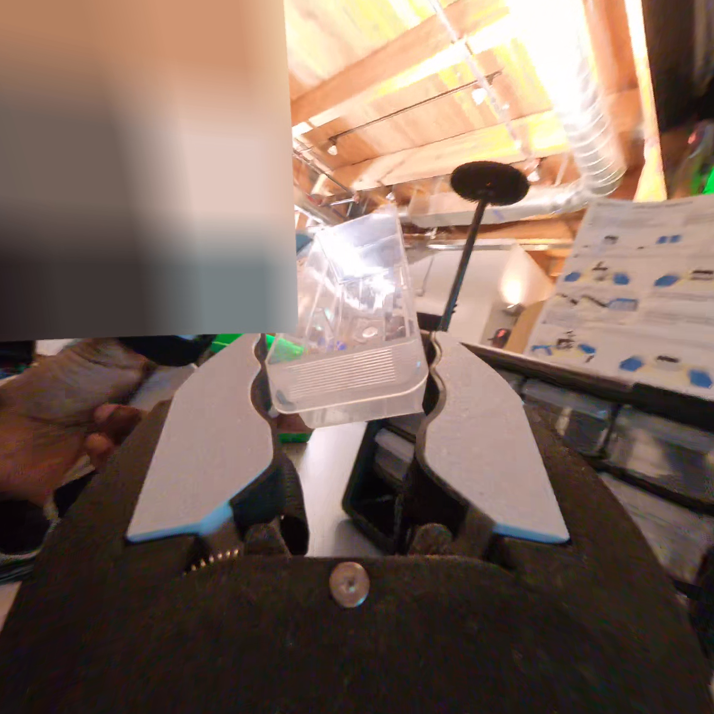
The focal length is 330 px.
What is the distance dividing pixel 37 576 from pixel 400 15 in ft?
12.32

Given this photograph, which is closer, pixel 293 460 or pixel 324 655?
pixel 324 655

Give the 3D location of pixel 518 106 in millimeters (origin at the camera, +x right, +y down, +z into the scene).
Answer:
(1510, -2355, 3158)

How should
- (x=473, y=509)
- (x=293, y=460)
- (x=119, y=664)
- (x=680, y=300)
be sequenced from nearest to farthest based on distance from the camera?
(x=119, y=664), (x=473, y=509), (x=293, y=460), (x=680, y=300)

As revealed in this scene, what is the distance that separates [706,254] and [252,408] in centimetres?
72.6

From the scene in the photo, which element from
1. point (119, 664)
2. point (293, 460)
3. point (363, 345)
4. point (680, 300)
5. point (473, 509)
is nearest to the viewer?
point (119, 664)

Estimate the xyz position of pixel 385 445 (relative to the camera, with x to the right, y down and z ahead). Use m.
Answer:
(0.028, 0.088, 0.333)

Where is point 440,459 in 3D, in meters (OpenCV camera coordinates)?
(0.019, 0.023, 0.075)

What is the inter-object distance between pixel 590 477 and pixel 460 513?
31 millimetres

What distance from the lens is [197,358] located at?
0.20m

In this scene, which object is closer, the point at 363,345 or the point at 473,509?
the point at 473,509

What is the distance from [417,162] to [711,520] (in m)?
4.66

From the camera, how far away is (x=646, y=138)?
262.9cm

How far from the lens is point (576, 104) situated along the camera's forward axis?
6.663ft

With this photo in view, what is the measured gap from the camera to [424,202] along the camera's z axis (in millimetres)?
4236

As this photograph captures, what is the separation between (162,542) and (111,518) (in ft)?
0.04

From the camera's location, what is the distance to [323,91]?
11.543 ft

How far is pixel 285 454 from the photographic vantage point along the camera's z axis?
472 millimetres

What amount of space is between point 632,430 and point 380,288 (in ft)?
0.60

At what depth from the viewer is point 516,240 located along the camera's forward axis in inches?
198.64

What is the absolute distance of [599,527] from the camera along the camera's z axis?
0.208ft

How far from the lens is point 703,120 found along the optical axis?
7.020ft
